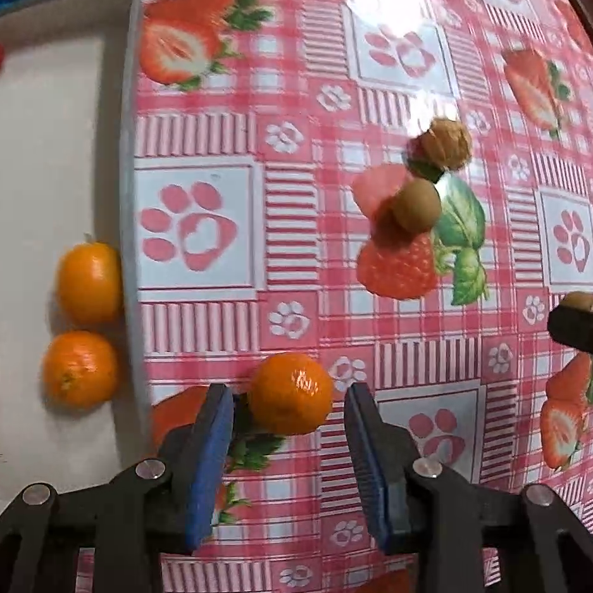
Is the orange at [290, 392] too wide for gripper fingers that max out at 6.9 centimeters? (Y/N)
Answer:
N.
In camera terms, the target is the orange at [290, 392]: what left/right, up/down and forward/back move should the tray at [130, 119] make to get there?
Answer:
7.5 centimeters right / 12.3 centimeters down / 0.1 centimeters back.
